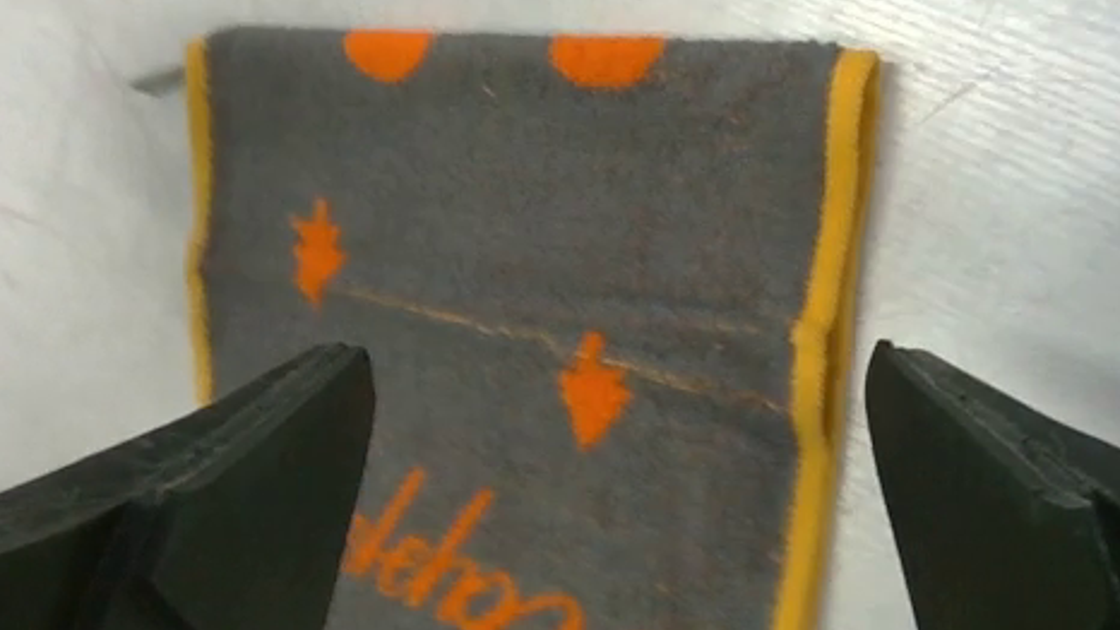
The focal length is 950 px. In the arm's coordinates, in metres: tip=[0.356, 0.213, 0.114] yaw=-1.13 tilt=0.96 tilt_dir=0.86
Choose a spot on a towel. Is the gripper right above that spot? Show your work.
Towel: at (585, 241)
Spot straight below the gripper: (818, 297)
Offset right in the image ~ -0.072 m
Offset up in the image ~ 0.013 m
Image right, in the arm's axes = (cos(yaw), sin(yaw)) = (cos(-1.13), sin(-1.13)) = (0.427, -0.904)
Image up, in the arm's axes = (-sin(yaw), cos(yaw)) = (0.904, 0.427)
Move = offset right * image right + offset up * image up = -0.072 * (0.427, -0.904) + 0.013 * (0.904, 0.427) = (-0.019, 0.071) m
New position = tip + move = (0.356, 0.213) + (-0.019, 0.071) = (0.337, 0.284) m
Distance to move = sqrt((-0.019)**2 + 0.071**2) = 0.073 m
Lined up (within 0.02 m)? 0.073 >= 0.02, so no
